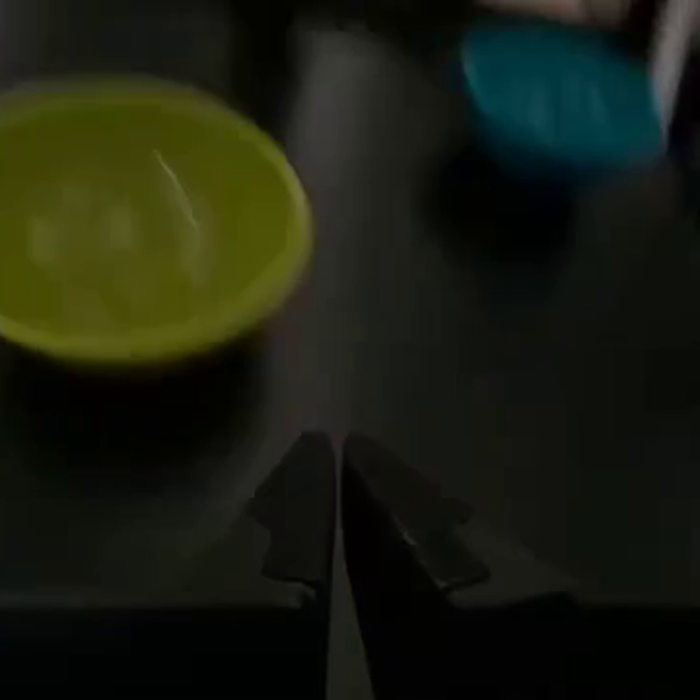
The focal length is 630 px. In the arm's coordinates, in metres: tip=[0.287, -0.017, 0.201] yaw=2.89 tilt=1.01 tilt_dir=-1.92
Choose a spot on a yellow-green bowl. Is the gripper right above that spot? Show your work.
Yellow-green bowl: pixel (109, 214)
Where the gripper would land: (247, 684)
Offset right in the picture ~ -0.099 m
Offset up in the picture ~ 0.251 m
Picture right, in the arm's axes = (cos(yaw), sin(yaw)) = (cos(2.89), sin(2.89)) = (-0.969, 0.249)
Picture up, in the arm's axes = (-sin(yaw), cos(yaw)) = (-0.249, -0.969)
Move = offset right * picture right + offset up * picture up = -0.099 * (-0.969, 0.249) + 0.251 * (-0.249, -0.969) = (0.033, -0.268) m
New position = tip + move = (0.287, -0.017) + (0.033, -0.268) = (0.320, -0.285) m
Length of the move = sqrt(0.033**2 + (-0.268)**2) = 0.270 m
Lined up (within 0.02 m)? 0.270 >= 0.02, so no
